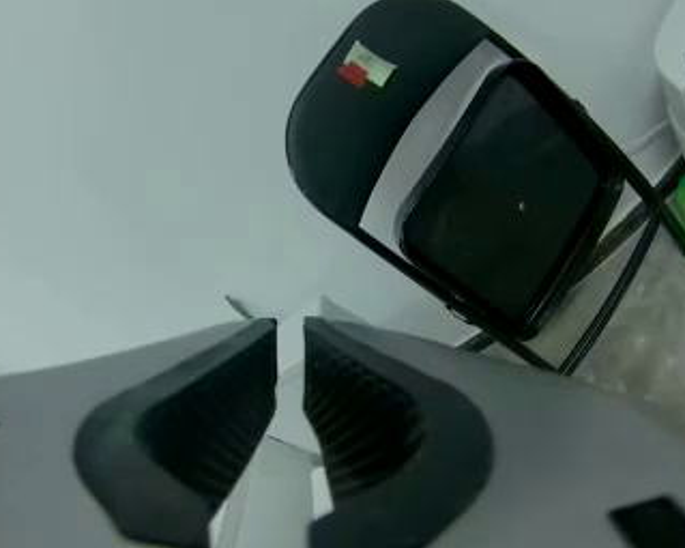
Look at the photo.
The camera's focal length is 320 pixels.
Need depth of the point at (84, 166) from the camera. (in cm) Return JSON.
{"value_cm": 67.0}

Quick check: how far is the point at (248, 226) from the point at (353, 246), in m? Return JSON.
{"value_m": 0.272}

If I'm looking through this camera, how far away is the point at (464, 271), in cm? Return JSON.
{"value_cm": 62.0}

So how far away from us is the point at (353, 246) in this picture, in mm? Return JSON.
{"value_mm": 839}

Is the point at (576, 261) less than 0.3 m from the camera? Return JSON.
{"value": false}

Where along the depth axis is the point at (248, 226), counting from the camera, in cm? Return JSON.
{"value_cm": 79.6}

